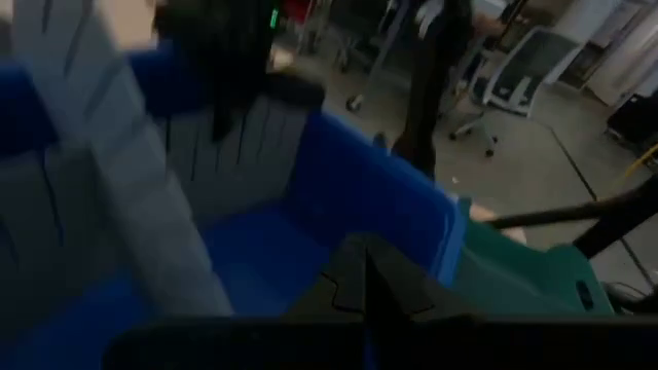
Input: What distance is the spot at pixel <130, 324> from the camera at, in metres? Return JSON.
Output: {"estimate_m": 0.330}
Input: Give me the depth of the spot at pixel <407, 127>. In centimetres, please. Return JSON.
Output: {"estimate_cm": 60.0}
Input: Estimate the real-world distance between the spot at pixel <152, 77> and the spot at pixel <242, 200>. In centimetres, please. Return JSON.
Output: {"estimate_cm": 20.8}
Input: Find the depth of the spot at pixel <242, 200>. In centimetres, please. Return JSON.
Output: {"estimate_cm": 47.1}
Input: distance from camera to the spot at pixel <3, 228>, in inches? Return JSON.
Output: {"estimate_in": 8.7}
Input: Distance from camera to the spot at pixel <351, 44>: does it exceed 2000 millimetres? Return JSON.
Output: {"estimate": true}
